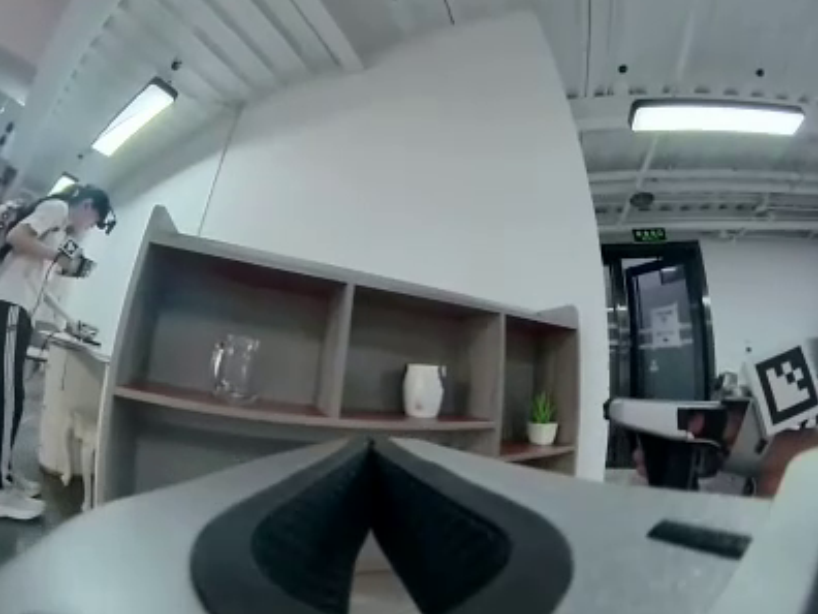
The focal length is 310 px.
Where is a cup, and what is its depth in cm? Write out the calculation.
Pixel: (422, 389)
Opposite edges: (424, 364), (424, 418)
Span in pixels = 418 − 364 = 54 px
Physical span ≈ 9.8 cm
Depth = focal length × physical span ÷ span in pixels = 310 × 9.8 ÷ 54 = 56.3 cm
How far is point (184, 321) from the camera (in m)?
0.493
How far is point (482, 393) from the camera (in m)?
0.576
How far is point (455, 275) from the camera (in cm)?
99.2
